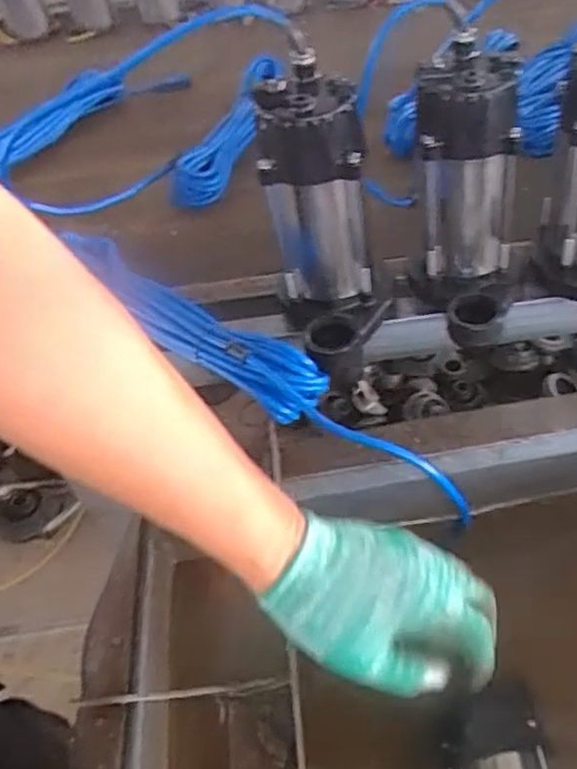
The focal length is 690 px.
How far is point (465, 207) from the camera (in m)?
0.596
